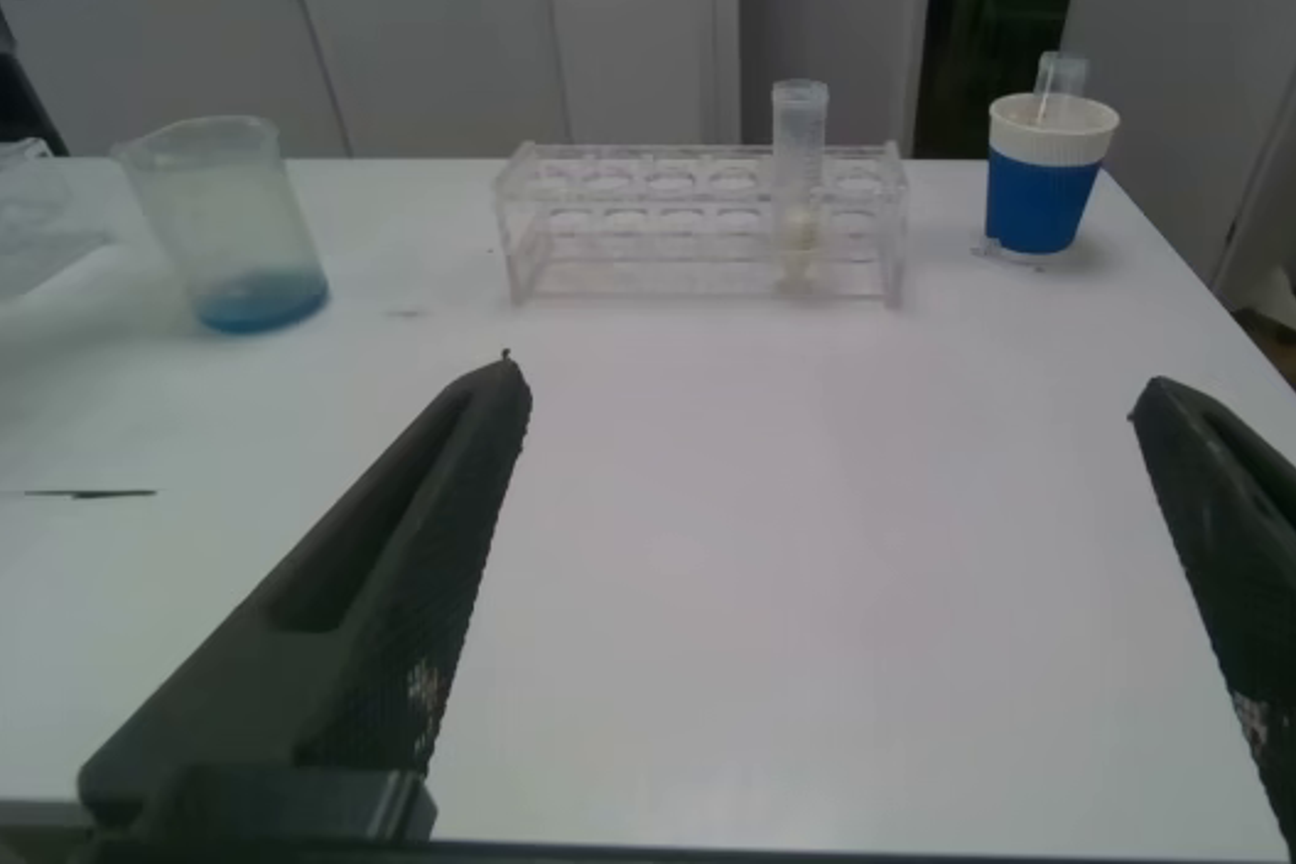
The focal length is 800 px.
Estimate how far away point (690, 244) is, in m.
0.476
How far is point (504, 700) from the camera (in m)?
0.277
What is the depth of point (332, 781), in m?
0.064
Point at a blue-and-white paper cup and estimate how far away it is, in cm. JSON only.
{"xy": [1046, 153], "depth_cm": 47.6}
